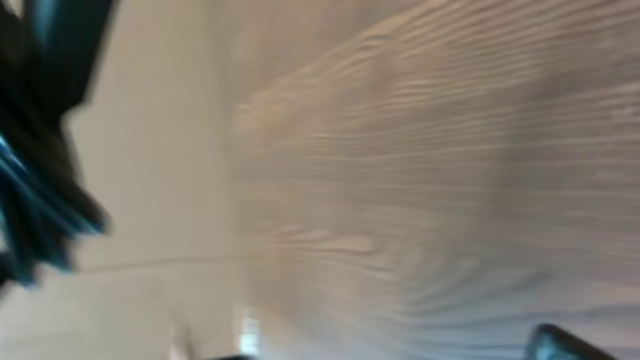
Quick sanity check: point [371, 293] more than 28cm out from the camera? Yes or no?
yes
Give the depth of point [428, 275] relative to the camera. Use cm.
40.9cm
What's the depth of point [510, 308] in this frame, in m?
0.336m
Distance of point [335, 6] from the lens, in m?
0.498m
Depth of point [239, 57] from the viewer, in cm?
81.7cm
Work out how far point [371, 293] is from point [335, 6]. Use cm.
24.0cm
